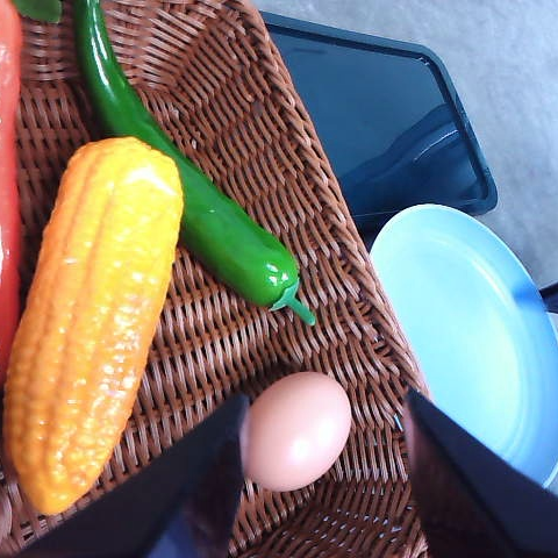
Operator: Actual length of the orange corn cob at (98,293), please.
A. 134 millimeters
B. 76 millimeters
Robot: A
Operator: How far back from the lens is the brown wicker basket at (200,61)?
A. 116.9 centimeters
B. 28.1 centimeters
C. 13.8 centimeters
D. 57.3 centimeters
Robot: B
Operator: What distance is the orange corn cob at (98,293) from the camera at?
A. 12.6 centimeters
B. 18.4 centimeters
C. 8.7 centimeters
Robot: B
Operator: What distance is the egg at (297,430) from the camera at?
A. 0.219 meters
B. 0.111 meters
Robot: A
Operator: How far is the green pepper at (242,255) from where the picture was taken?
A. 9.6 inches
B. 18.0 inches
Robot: A
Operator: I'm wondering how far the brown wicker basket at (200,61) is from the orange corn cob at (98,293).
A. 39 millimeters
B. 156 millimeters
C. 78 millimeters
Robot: B
